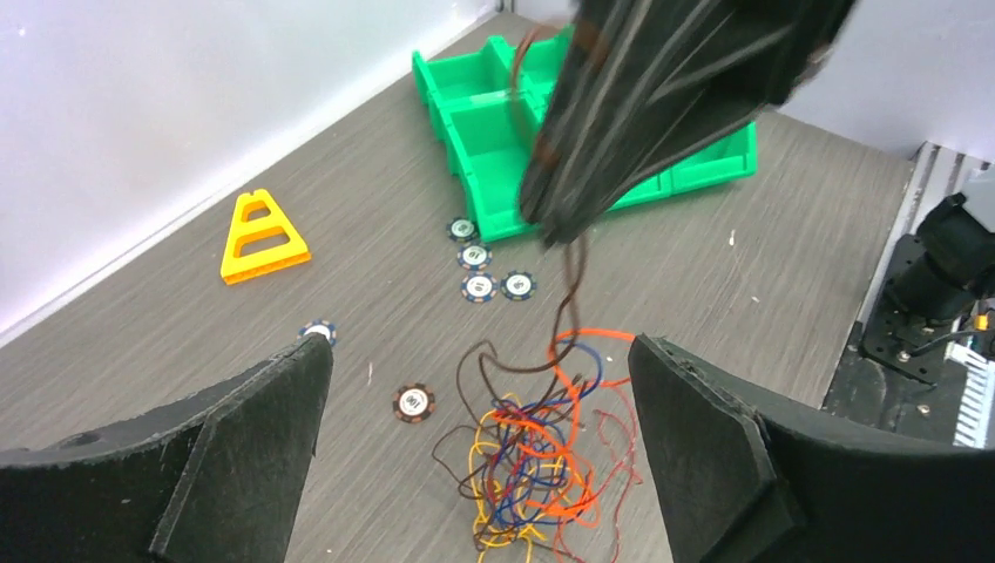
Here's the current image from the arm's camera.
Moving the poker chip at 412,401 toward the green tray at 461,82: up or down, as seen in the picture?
up

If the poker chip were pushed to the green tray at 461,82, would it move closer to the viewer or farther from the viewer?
farther

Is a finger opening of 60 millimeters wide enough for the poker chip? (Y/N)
Y

